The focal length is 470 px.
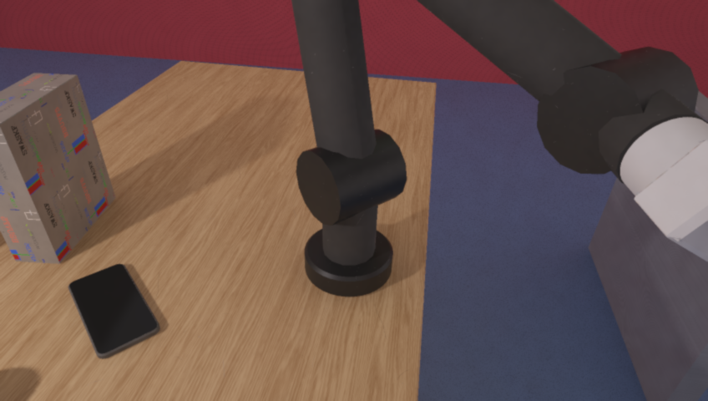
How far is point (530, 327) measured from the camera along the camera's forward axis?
4.843 ft

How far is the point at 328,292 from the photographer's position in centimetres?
59.9

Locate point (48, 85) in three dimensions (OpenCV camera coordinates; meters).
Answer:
(-0.401, -0.151, 0.613)

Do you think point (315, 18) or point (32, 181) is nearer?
point (315, 18)

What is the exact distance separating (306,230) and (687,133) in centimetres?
50.0

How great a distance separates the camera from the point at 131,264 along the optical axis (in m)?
0.638

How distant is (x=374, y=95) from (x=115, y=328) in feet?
2.665

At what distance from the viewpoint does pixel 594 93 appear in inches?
14.72

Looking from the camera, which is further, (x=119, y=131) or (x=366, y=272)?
(x=119, y=131)

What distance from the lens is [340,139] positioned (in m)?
0.511

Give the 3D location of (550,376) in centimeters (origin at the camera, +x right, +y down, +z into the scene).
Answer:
(55.9, 50.0, 133.0)

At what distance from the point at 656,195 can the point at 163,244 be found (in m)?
0.605

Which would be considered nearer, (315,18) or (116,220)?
(315,18)

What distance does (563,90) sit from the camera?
1.290 ft

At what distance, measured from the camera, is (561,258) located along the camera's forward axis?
5.747 ft

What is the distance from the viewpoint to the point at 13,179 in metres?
0.558

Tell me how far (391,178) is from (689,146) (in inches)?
11.50
